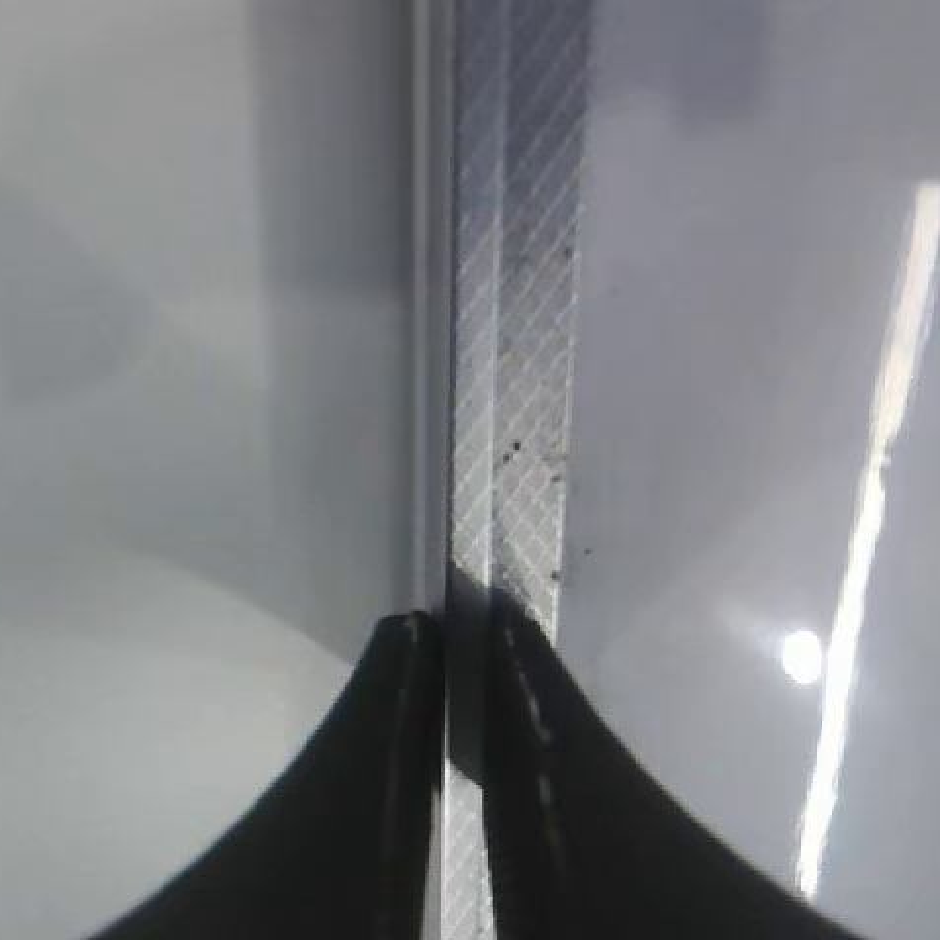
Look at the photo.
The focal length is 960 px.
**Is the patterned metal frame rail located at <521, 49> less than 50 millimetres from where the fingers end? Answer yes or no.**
no

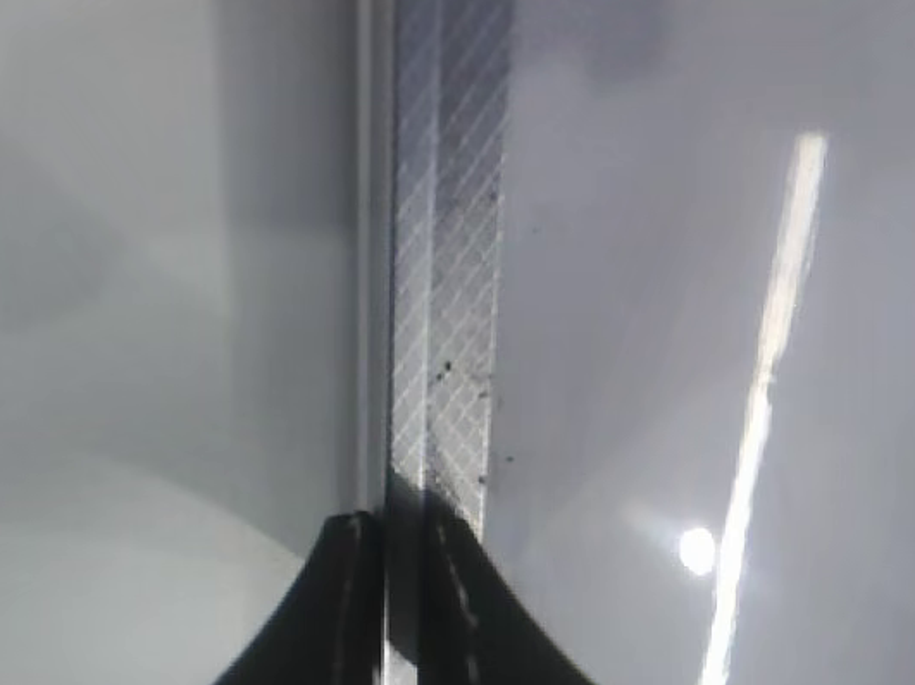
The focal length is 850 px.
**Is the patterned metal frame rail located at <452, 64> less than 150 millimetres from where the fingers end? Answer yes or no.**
yes

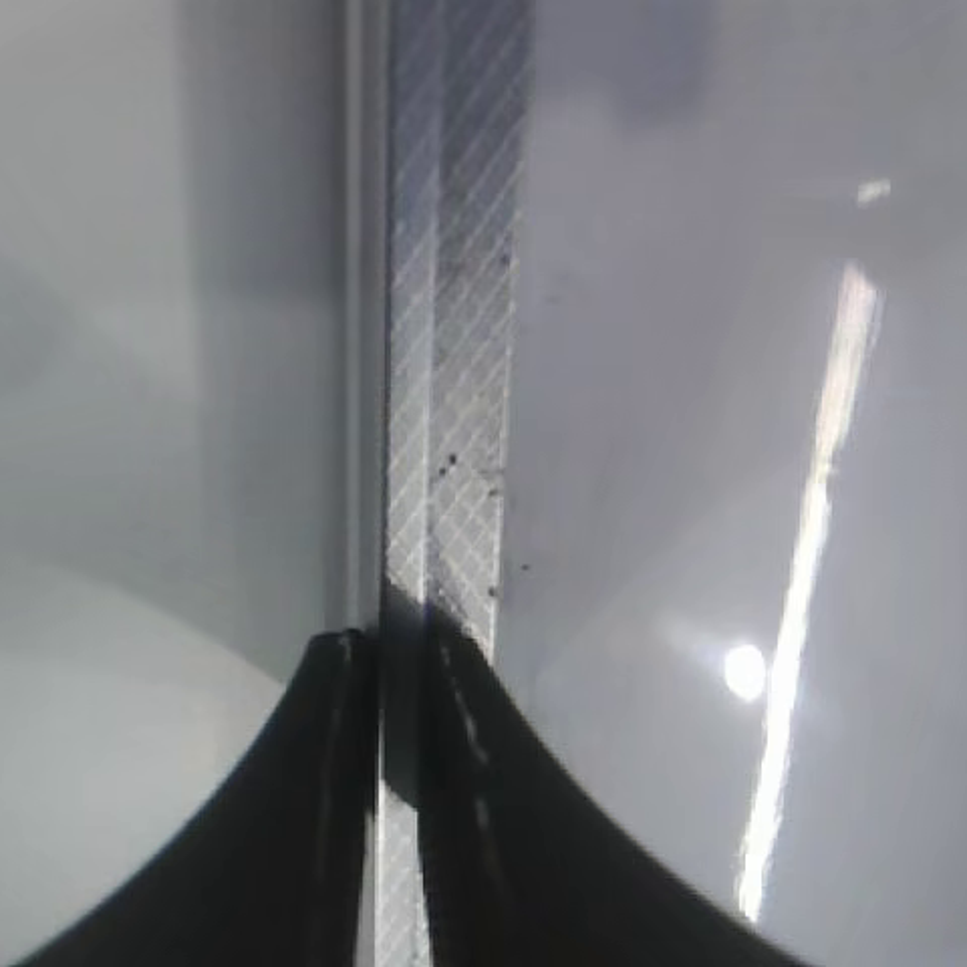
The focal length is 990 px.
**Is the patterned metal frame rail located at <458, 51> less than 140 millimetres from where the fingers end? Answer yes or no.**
yes

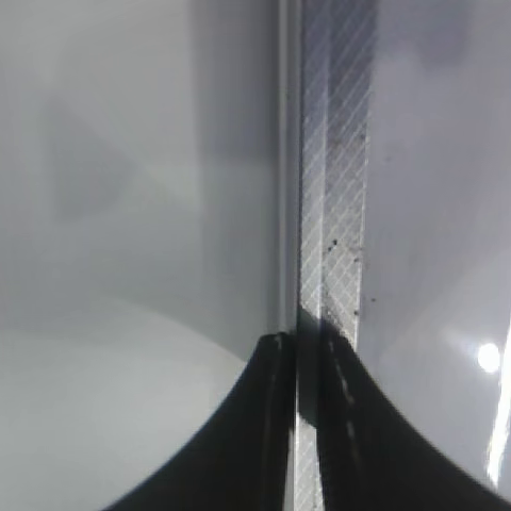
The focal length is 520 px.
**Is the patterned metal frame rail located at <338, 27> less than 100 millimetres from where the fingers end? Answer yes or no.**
yes

